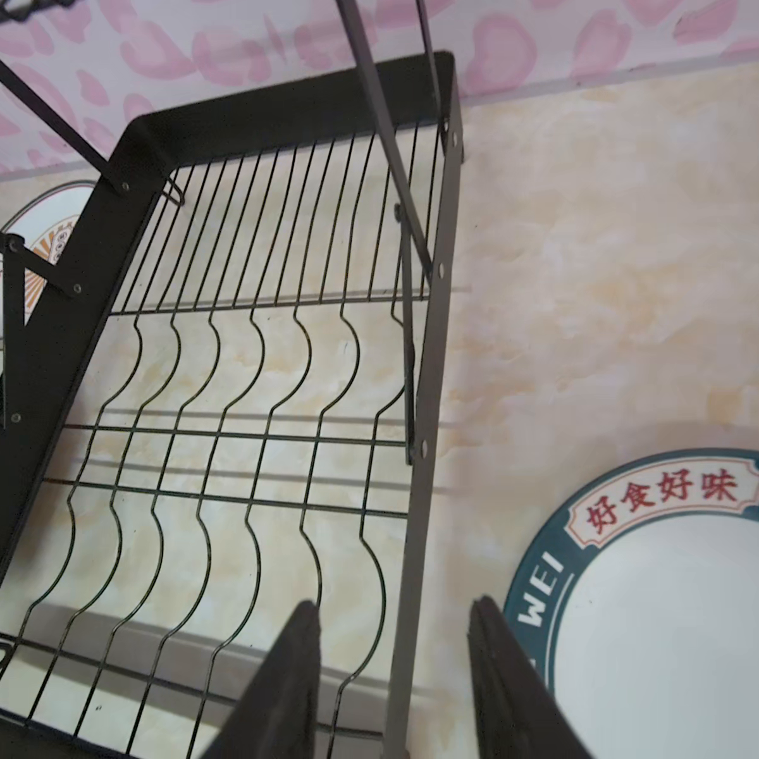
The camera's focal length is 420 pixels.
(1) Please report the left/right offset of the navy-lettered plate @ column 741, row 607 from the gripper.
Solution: 15.8 centimeters right or so.
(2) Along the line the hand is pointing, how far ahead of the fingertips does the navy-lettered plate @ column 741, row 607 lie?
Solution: The navy-lettered plate @ column 741, row 607: 6.2 centimeters.
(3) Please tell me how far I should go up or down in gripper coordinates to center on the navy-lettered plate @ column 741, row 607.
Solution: Go 8.0 centimeters down.
